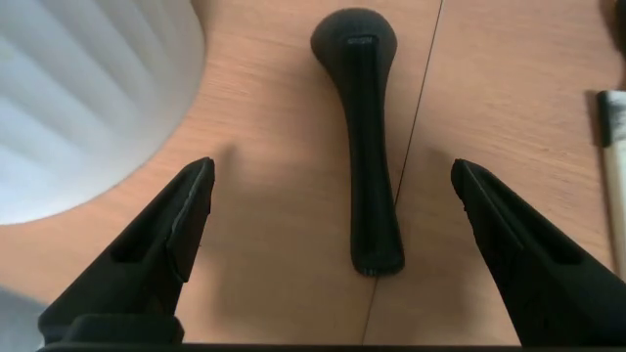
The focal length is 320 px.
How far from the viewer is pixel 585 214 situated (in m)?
0.153

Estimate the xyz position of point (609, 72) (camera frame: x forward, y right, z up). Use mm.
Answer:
(178, 168, 59)

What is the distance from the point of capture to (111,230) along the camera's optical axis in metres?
0.156

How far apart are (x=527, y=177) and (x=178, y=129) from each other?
185mm

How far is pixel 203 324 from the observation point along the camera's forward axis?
0.142 metres

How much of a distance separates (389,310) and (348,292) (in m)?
0.020

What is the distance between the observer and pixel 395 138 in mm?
170

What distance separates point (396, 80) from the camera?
181mm

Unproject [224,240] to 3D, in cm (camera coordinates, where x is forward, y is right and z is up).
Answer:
(15.6, -4.3, -3.1)

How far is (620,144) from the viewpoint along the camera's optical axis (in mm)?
157

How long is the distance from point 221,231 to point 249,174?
0.033 meters

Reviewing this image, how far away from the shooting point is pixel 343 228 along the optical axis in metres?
0.156

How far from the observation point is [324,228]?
156mm

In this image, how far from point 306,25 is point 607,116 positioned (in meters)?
0.170

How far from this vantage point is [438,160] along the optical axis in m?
0.167

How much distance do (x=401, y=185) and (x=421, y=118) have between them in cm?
4.0

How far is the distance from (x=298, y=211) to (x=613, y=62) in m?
0.198

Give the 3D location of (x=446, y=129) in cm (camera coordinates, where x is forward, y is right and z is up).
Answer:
(17.2, 7.3, 2.5)
